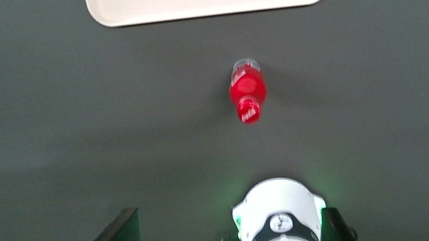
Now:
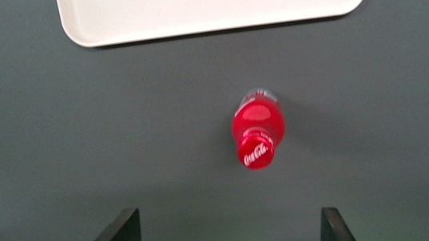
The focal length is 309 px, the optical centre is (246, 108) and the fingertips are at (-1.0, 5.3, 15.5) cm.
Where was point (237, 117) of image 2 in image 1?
[234, 87]
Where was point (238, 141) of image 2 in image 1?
[236, 106]
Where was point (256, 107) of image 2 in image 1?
[246, 79]
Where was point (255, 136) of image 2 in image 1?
[248, 104]
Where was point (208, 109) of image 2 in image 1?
[207, 74]
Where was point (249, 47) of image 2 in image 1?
[239, 27]
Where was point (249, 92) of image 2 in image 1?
[239, 61]
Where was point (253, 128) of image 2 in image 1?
[246, 97]
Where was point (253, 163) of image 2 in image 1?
[247, 120]
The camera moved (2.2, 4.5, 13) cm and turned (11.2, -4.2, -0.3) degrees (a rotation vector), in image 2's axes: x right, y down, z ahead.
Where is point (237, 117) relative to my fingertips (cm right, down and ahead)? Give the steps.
Match in image 1: (234, 87)
Lens distortion: small
Corrected for the turn = (234, 87) rotated by (-11.2, 4.2, 0.3) degrees = (257, 148)
Disparity in y = 148 - 117 = 31 px
Pixels from centre = 148 - 108 = 40 px
Depth = (focal length × move down - pixels from centre × move ahead) / disparity = (309 × 4.5 - 40 × 13) / 31 = (1390.5 - 520) / 31 = 870.5 / 31 = 28.1 cm
Right of the camera = (x - centre x) × depth / focal length = (237 - 246) × 28.1 / 309 = -0.8 cm
Down from the camera = (y - centre y) × depth / focal length = (117 - 108) × 28.1 / 309 = 0.8 cm
From the fingertips = (right, down, depth) - fingertips = (-0.8, 0.8, 28.1) - (-1.0, 5.3, 15.5) = (0.2, -4.5, 12.6) cm
Would closing now pinch that exact spot? no
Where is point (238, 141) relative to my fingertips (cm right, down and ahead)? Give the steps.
Match in image 1: (236, 106)
Lens distortion: small
Corrected for the turn = (236, 106) rotated by (-11.2, 4.2, 0.3) degrees = (259, 167)
Disparity in y = 167 - 141 = 26 px
Pixels from centre = 167 - 108 = 59 px
Depth = (focal length × move down - pixels from centre × move ahead) / disparity = (309 × 4.5 - 59 × 13) / 26 = (1390.5 - 767) / 26 = 623.5 / 26 = 24.0 cm
Right of the camera = (x - centre x) × depth / focal length = (238 - 246) × 24.0 / 309 = -0.6 cm
Down from the camera = (y - centre y) × depth / focal length = (141 - 108) × 24.0 / 309 = 2.6 cm
From the fingertips = (right, down, depth) - fingertips = (-0.6, 2.6, 24.0) - (-1.0, 5.3, 15.5) = (0.4, -2.7, 8.5) cm
Would closing now pinch that exact spot? no
